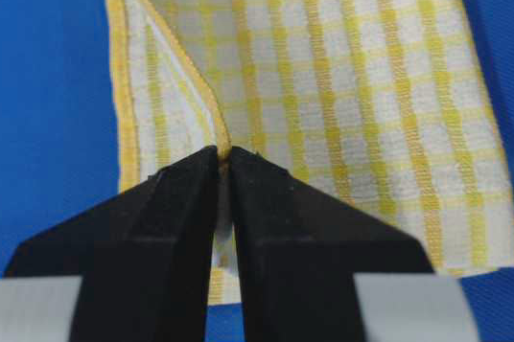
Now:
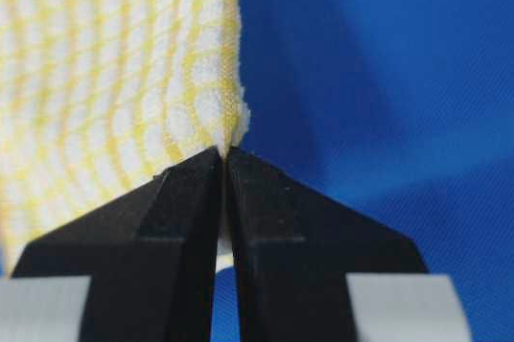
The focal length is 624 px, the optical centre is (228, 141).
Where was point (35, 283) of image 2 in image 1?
on the gripper
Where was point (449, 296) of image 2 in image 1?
on the gripper
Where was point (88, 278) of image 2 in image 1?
on the gripper
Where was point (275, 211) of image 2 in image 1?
on the gripper
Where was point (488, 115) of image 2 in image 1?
out of view
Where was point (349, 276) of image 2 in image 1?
on the gripper
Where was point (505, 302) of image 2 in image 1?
out of view
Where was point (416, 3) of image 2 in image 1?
out of view
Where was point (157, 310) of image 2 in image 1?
on the gripper
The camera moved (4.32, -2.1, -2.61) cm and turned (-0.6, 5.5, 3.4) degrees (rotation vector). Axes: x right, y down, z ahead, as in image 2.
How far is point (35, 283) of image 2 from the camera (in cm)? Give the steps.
Match in image 1: it moves with the camera, so can't triangulate
Depth ≈ 7.5 cm
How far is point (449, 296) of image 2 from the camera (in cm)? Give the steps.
Match in image 1: it moves with the camera, so can't triangulate
Depth ≈ 7.4 cm
